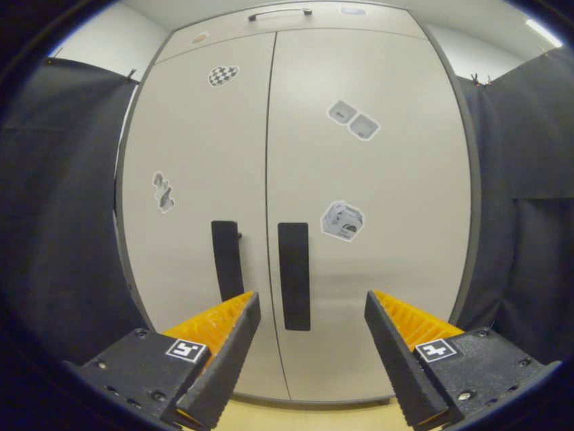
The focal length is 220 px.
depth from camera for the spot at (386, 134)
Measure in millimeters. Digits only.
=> 206
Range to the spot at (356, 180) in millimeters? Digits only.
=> 218
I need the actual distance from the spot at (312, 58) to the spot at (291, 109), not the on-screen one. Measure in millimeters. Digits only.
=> 97
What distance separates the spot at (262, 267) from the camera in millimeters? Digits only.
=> 246
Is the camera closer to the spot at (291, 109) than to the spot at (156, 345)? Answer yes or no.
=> no
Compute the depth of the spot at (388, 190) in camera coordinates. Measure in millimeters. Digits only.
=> 212
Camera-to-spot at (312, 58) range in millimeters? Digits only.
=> 212
